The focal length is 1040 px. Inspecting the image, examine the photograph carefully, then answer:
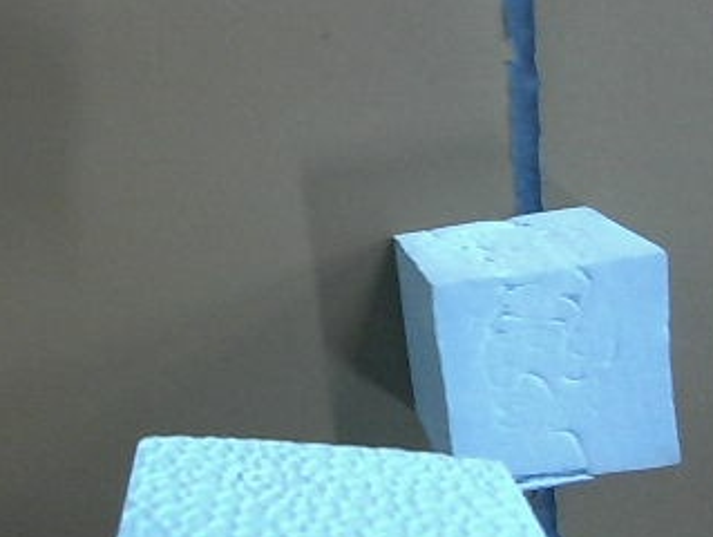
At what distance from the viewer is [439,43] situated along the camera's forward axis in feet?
1.022

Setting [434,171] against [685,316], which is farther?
[685,316]

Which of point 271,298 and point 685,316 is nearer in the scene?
point 271,298

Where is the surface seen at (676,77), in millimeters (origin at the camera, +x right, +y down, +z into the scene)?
(97, -59, 326)

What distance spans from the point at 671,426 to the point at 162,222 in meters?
0.152

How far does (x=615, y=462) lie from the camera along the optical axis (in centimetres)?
28.5

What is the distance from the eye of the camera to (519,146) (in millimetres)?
323

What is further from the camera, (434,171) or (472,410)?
(434,171)

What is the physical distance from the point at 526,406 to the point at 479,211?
0.234 ft

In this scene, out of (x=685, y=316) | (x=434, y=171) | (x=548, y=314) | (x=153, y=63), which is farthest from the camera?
(x=685, y=316)

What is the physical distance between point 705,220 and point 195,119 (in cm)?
16.2

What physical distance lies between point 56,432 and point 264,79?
0.417 feet

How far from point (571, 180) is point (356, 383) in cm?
9.2

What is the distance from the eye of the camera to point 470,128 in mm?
319

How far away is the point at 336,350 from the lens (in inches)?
12.98

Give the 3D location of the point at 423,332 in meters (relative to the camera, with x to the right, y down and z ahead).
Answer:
(0.018, 0.017, 0.295)

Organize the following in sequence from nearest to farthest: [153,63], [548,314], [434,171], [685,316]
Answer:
[548,314]
[153,63]
[434,171]
[685,316]

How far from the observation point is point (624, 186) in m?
0.332

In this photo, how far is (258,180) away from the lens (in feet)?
1.026

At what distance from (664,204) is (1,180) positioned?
204 mm

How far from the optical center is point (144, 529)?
0.590ft

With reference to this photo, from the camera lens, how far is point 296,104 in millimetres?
309

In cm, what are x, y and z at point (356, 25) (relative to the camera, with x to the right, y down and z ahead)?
(0.0, -7.2, 30.6)
